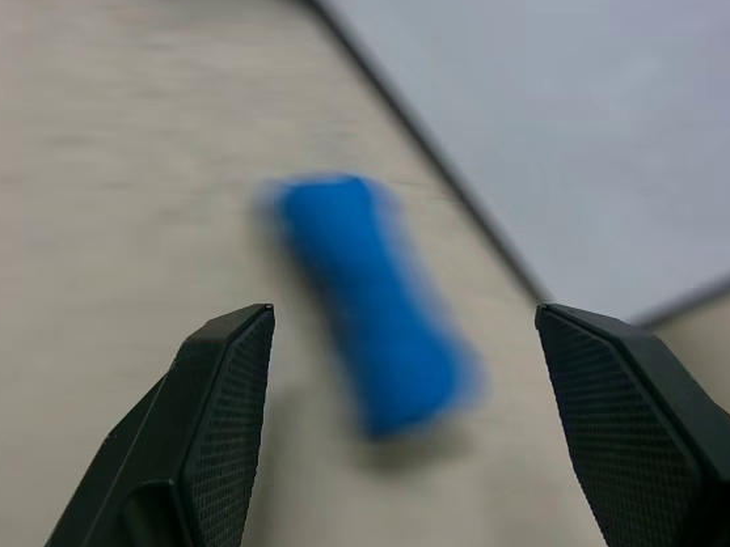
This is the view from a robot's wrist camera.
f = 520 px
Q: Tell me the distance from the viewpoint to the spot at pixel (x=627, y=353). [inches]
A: 2.9 inches
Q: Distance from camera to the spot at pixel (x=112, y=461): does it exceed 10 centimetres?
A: no
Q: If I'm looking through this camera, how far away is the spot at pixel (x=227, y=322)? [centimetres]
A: 8.7 centimetres
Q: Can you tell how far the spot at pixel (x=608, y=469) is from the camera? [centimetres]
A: 7.8 centimetres
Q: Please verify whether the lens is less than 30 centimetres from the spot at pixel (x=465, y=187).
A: yes
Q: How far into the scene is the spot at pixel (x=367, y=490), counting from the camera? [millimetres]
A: 118 millimetres
